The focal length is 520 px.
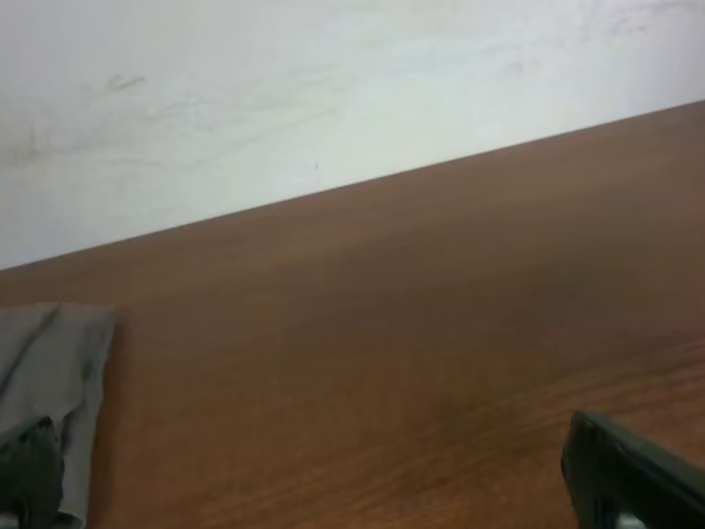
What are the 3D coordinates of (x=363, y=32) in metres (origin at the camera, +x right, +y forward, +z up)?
(0.012, 0.574, 0.257)

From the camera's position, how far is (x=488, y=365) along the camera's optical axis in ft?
1.163

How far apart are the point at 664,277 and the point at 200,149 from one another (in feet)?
1.521

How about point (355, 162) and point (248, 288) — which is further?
point (355, 162)

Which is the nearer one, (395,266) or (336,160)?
(395,266)

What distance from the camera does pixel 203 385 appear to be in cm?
36.7

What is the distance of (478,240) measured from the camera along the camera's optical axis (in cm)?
49.4

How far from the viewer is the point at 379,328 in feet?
1.314

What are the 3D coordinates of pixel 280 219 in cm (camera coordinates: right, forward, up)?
(-8.3, 58.9, 5.1)

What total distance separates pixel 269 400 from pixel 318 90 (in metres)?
0.377

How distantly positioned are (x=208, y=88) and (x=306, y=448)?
406 mm

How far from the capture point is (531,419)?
31.2cm

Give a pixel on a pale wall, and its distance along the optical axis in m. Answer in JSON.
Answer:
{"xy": [203, 80], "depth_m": 0.546}

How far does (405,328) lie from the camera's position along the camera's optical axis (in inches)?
15.64

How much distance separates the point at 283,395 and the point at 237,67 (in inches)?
14.59

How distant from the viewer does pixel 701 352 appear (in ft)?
1.124

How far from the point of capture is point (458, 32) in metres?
0.605
